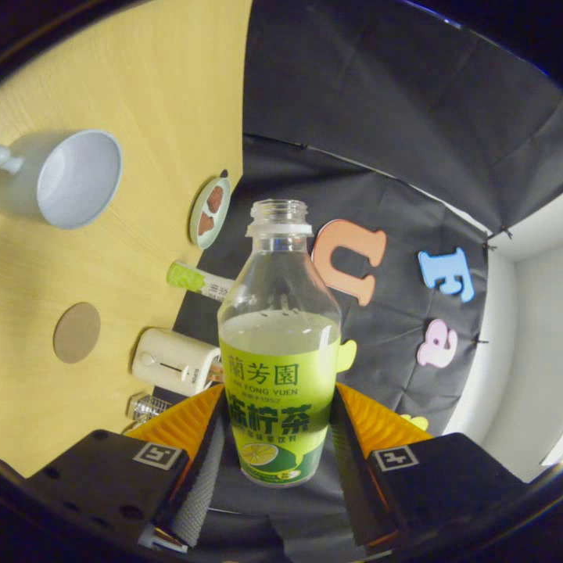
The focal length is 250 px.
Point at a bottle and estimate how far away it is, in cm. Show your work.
Position in the image: (277, 315)
Edges: (220, 343), (339, 343)
Size in pixels = 339 - 220 = 119 px
Actual size: about 6.0 cm
Depth = focal length * actual size / size in pixels = 250 * 6.0 / 119 = 12.6 cm
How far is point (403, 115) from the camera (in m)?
0.60
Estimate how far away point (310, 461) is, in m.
0.13
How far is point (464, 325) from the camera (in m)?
0.99
